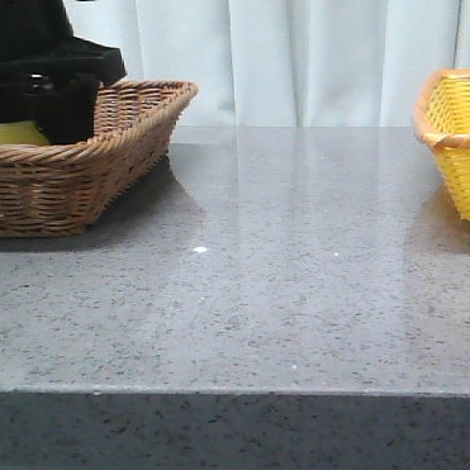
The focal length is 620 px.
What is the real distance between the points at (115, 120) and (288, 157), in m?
0.259
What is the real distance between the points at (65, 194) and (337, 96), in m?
0.517
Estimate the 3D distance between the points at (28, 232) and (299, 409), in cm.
25.4
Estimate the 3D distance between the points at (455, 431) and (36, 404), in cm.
17.2
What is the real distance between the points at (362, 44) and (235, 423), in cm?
68.6
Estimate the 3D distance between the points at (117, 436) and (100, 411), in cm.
1.3
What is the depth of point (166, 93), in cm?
66.0
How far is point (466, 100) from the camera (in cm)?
68.4
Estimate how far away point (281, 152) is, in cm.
84.7
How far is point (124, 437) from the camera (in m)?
0.260
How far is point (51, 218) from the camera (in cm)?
40.0
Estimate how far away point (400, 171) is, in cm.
84.8
